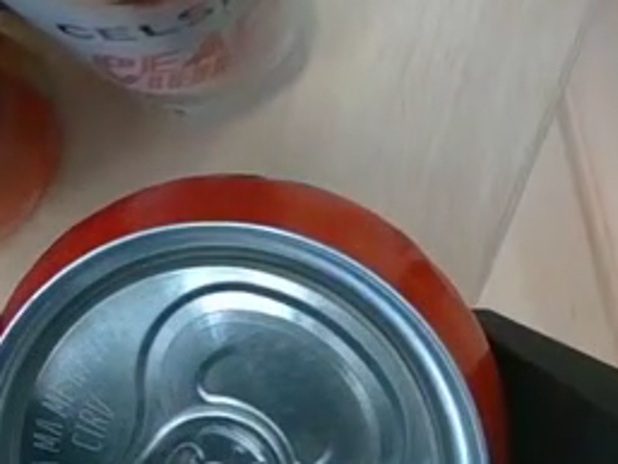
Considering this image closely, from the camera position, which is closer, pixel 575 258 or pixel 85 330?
pixel 85 330

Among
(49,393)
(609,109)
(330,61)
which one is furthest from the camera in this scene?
(609,109)

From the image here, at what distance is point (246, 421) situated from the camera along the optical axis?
0.09 metres

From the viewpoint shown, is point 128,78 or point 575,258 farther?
point 575,258

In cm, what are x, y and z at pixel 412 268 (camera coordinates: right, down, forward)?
(1.1, 0.4, 8.9)

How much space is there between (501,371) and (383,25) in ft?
0.41

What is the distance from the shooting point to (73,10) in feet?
0.30

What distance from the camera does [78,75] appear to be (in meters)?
0.20

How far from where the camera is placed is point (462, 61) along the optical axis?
0.665 ft

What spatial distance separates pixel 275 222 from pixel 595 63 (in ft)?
0.98

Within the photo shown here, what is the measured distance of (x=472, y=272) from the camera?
203mm

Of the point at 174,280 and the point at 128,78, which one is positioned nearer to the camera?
the point at 174,280

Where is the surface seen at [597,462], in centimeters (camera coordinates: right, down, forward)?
(2.7, 2.2, 8.3)

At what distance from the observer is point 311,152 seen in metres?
0.20

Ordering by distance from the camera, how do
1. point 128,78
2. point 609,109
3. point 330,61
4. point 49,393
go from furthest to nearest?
point 609,109, point 330,61, point 128,78, point 49,393

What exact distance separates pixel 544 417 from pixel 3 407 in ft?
0.19

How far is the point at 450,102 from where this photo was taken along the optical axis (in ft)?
0.67

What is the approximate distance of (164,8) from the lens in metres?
0.10

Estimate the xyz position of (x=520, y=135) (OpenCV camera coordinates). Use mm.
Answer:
(50, -24, 203)

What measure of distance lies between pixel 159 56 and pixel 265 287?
55mm

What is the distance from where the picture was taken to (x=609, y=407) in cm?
8.2

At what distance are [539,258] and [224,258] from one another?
0.938 ft

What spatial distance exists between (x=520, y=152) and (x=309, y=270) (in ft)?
0.43
